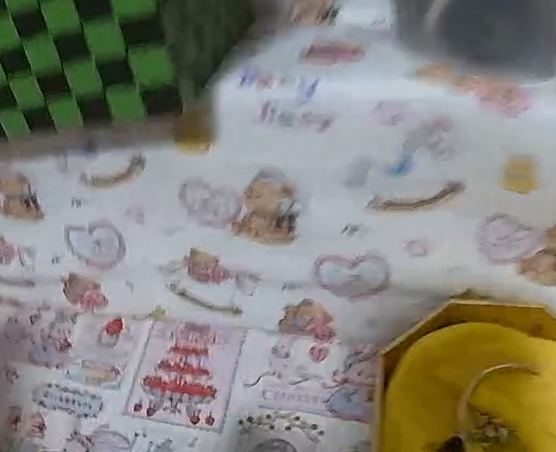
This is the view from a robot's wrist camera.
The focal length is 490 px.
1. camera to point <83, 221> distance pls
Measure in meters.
0.237
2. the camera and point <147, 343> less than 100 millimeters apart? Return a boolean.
false
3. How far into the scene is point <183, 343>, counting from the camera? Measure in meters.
0.251
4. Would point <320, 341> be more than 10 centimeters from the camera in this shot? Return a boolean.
true
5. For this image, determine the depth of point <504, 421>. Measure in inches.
7.5
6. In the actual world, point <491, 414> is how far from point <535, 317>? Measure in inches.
2.0
